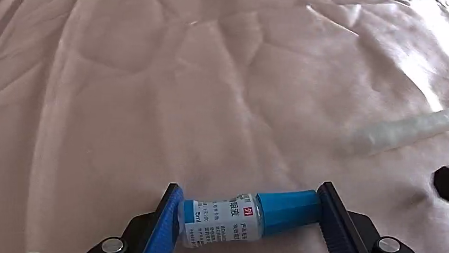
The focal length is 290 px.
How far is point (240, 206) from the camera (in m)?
0.105
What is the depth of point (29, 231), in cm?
10.3
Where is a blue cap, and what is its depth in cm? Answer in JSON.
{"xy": [286, 211], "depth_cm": 10.6}
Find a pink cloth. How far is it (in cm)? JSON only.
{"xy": [218, 68], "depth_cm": 17.0}
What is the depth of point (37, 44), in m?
0.176
